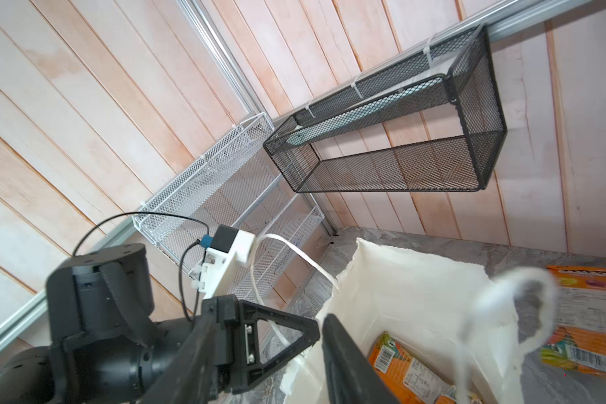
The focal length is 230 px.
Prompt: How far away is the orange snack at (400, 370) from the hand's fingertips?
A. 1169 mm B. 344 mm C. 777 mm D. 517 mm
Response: B

